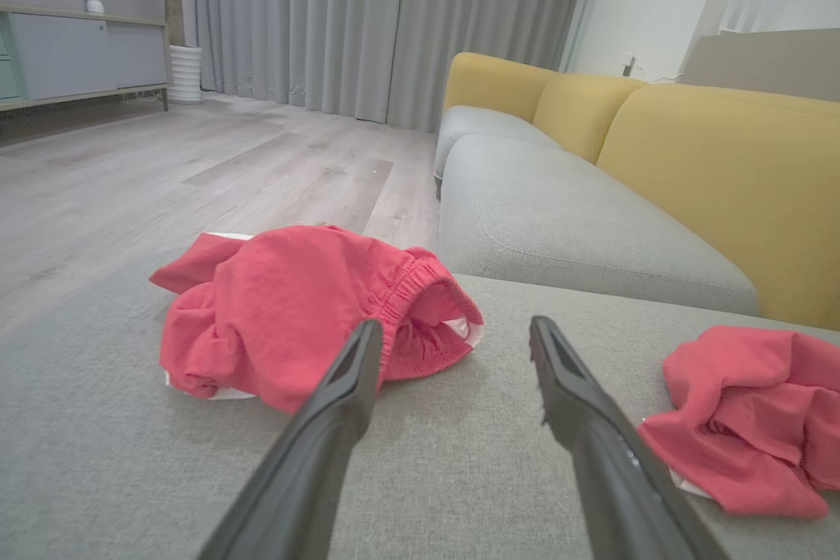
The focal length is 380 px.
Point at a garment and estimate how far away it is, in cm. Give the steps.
Pixel: (796, 411)
Endpoints: (792, 516), (801, 332)
Span in pixels = sqrt((801 - 792)**2 + (516 - 332)**2) = 184 px
Real span ~ 10.8 cm
Distance = focal length * real span / span in pixels = 380 * 10.8 / 184 = 22.3 cm
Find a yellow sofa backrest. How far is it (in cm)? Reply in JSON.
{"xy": [771, 187], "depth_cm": 75.3}
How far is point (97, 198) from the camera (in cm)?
120.0
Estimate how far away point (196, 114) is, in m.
2.432
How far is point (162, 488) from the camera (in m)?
0.173
